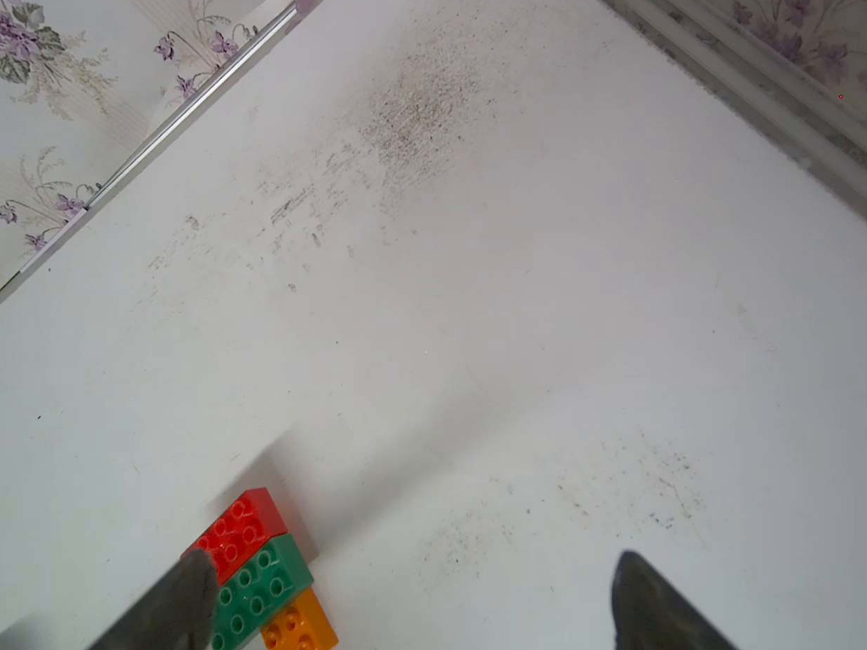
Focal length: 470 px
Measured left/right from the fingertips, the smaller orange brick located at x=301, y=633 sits 2.4 inches to the left.
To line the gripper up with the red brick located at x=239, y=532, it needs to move 4.0 inches to the left.
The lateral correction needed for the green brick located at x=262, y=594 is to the left.
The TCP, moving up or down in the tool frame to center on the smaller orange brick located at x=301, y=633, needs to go 7.8 inches down.
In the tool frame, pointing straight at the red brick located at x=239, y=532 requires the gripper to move down.
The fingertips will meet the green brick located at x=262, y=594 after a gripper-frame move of 3.2 inches to the left, 6.8 inches down and 4.4 inches forward.
